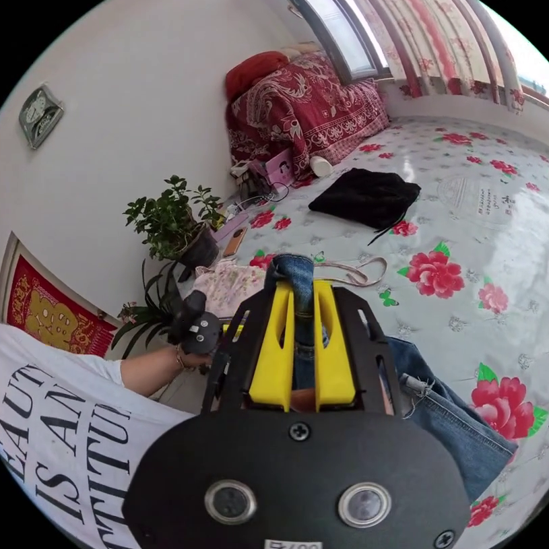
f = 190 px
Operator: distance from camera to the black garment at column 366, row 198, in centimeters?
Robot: roughly 56.5 cm
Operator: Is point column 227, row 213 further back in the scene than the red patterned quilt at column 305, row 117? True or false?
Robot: true
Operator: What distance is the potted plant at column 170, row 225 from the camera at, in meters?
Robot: roughly 0.736 m
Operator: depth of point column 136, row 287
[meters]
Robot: roughly 1.111 m
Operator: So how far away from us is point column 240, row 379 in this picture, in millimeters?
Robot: roughly 63 mm
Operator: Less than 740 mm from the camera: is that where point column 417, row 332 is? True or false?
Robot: true
